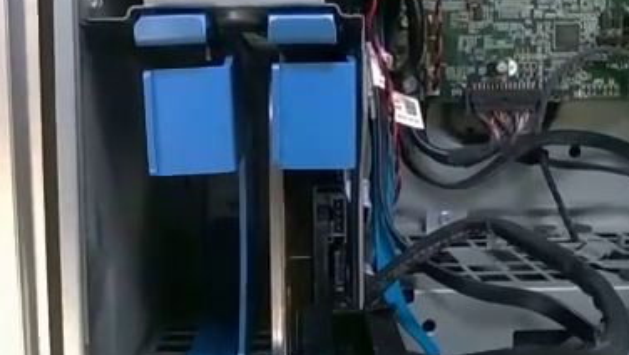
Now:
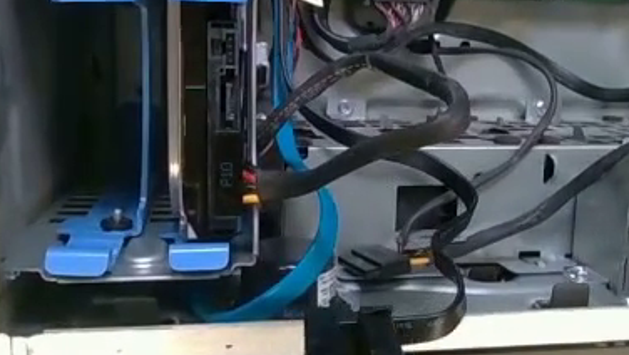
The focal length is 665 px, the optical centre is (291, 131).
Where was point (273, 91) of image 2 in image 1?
[375, 233]
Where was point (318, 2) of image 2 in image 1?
[418, 123]
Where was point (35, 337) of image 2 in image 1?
out of view
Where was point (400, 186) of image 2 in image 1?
[517, 331]
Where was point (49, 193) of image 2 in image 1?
[142, 339]
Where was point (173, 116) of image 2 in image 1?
[275, 286]
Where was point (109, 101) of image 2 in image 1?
[201, 219]
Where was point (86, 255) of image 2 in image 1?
out of view
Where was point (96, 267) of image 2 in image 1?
out of view
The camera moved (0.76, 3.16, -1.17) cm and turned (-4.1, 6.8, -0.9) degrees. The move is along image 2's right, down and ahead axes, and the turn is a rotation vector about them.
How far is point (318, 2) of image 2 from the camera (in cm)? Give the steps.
In image 1: (418, 123)
Lens distortion: small
Without the rotation = (418, 123) rotated by (4.1, -6.8, 0.9) degrees = (338, 77)
Parallax in y = 77 - 2 = 75 px
Pixels from centre = 77 - 131 = -54 px
Depth = (focal length * move down - pixels from centre * move ahead) / parallax = (665 * 3.16 - (-54) * (-1.17)) / 75 = (2101.4 - 63.18) / 75 = 2038.22 / 75 = 27.2 cm
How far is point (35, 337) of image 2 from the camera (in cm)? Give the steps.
In image 1: out of view, so can't triangulate
Depth ~ 16.6 cm
